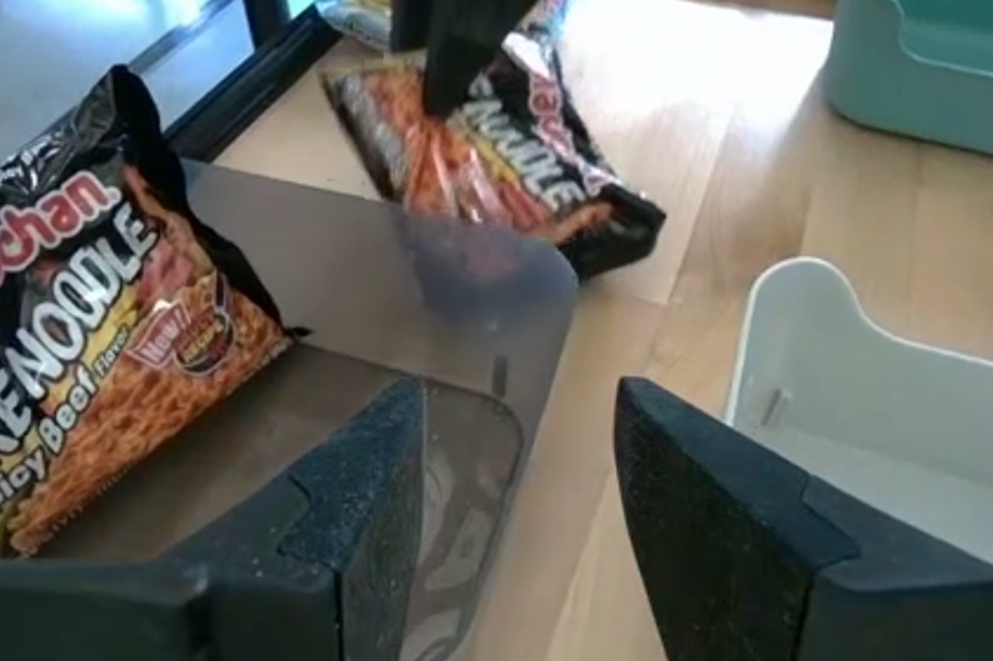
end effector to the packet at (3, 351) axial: 0.096 metres
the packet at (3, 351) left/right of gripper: left
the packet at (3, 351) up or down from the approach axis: down
